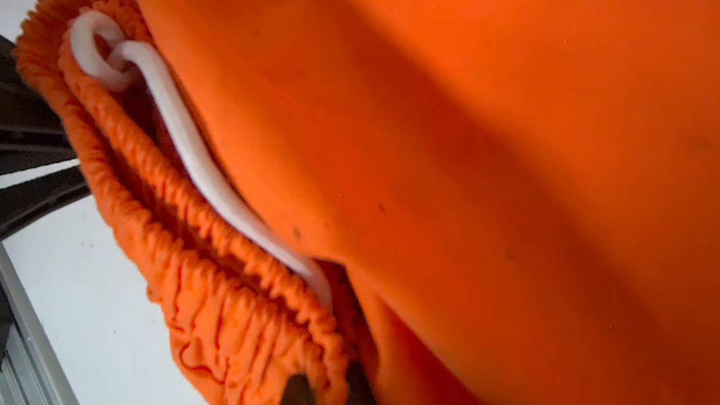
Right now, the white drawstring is 10 cm from the gripper tips.
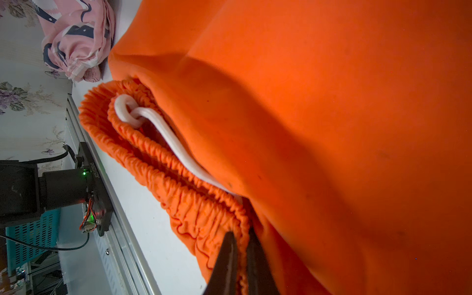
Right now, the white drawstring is 10 cm from the gripper tips.
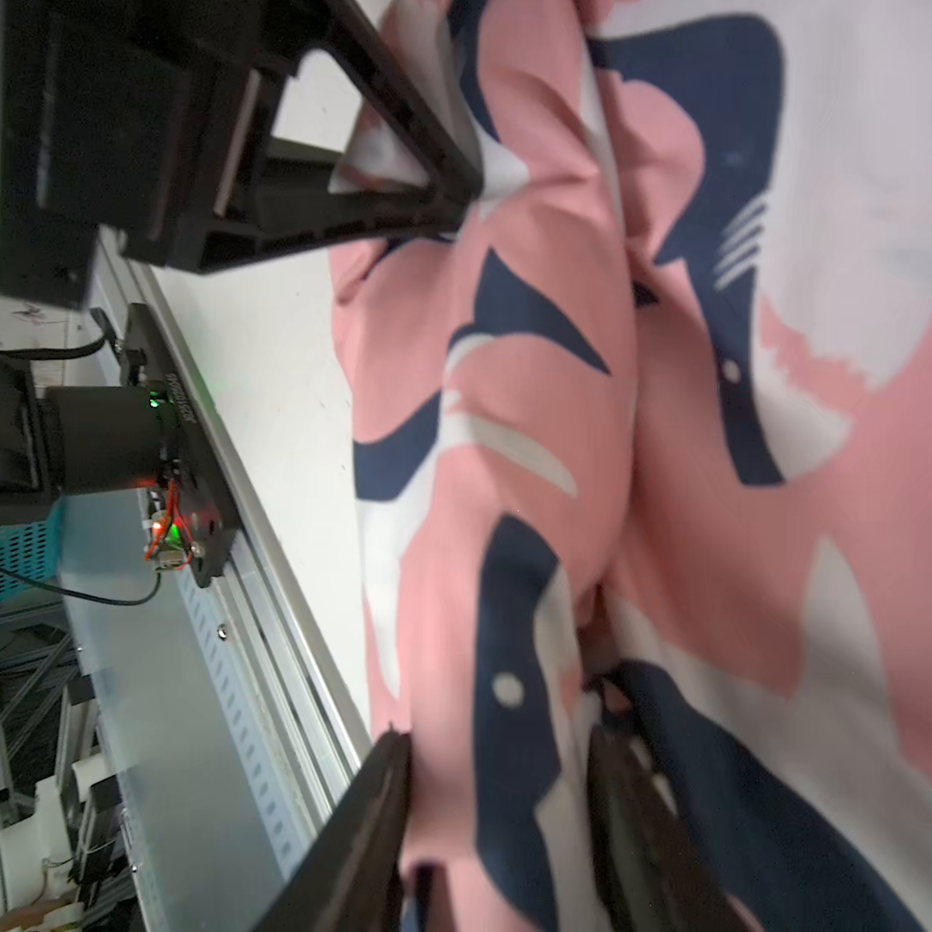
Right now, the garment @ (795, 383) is 9 cm from the gripper tips.
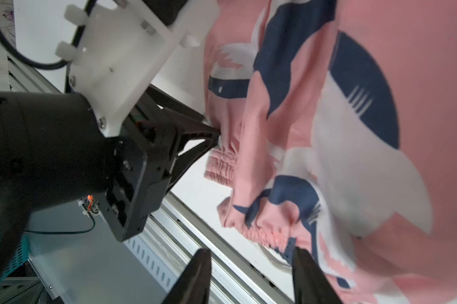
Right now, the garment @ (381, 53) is 10 cm from the gripper tips.
